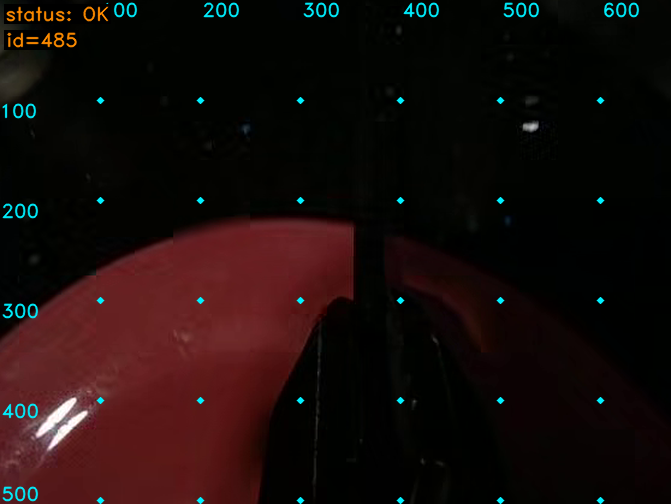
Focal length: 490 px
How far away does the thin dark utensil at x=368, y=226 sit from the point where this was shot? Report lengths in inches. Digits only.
4.8
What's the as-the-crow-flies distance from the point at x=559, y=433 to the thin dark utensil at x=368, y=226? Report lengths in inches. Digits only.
2.4
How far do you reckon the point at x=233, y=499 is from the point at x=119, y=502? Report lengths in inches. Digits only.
1.3
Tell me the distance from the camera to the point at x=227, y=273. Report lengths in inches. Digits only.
5.2
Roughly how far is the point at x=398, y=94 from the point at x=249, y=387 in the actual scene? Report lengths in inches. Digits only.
4.7
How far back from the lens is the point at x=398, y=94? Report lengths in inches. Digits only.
7.2
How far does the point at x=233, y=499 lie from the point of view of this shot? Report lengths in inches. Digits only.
4.7
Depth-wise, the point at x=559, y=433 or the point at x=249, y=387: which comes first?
point at x=559, y=433
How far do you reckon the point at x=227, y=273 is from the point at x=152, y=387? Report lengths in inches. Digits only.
1.5
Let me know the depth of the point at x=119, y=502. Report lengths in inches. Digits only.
5.0
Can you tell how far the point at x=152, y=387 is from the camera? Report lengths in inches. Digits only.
5.3
